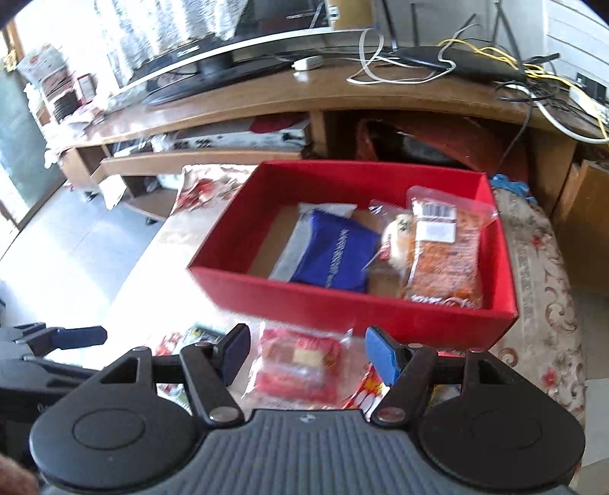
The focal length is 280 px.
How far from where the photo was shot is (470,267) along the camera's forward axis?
8.49 inches

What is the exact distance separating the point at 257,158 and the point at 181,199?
0.568ft

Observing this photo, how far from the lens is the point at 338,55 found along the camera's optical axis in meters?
0.562

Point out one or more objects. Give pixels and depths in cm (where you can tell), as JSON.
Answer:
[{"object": "clear red-filled wrapper", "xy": [300, 365]}, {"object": "red box", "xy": [342, 304], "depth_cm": 21.4}, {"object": "red snack bag", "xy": [365, 392], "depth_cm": 20.5}]

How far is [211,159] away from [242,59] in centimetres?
49.0

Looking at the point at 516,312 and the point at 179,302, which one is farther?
the point at 179,302

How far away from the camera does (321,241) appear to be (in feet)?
0.966

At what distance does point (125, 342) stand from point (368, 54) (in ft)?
2.533

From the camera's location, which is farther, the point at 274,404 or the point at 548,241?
the point at 548,241

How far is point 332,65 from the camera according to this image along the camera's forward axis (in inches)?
18.69

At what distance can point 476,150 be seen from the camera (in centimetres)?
37.5

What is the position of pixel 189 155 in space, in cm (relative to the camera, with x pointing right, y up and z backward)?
(-22.6, 21.0, -48.6)

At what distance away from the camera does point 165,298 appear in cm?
32.2

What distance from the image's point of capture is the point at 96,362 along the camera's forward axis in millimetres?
273

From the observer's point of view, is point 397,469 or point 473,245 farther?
point 473,245

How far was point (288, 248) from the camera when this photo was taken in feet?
1.022

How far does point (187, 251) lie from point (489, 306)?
0.369 meters

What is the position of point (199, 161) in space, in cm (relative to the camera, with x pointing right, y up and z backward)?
(-20.3, 19.6, -48.4)
